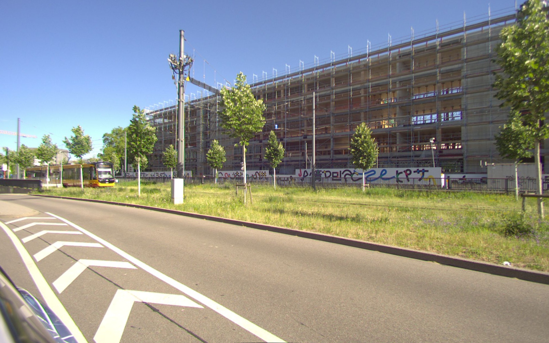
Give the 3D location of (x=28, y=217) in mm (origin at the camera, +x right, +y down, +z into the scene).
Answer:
(-9386, 1751, 11066)

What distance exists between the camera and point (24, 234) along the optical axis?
24.5 feet

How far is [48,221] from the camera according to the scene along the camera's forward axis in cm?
974

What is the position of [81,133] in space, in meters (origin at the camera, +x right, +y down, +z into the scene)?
(-16.90, -3.24, 25.58)

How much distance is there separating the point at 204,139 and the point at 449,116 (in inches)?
1964

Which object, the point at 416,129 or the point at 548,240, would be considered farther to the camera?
the point at 416,129

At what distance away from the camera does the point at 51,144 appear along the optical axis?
3180 centimetres

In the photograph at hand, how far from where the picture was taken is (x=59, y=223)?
9.27 meters

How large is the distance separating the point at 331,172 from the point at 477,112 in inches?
779

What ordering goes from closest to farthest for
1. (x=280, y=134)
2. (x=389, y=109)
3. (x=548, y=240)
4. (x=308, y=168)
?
(x=548, y=240) < (x=389, y=109) < (x=308, y=168) < (x=280, y=134)

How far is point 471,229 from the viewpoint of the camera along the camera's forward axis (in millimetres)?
6993

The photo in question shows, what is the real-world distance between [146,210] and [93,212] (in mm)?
2187

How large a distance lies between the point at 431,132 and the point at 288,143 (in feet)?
76.9

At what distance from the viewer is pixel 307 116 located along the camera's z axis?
165 ft

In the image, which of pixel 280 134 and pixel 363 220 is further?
pixel 280 134

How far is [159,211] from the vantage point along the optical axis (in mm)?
11904

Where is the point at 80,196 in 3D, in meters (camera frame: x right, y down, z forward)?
(-13.89, 1.87, 20.92)

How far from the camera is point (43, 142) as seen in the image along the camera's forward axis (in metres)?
31.5

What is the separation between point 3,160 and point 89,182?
19114mm

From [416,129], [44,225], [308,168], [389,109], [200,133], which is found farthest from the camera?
[200,133]

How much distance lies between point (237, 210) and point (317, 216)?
3.44 m

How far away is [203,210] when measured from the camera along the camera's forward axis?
11.1m

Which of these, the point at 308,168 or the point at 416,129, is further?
the point at 308,168
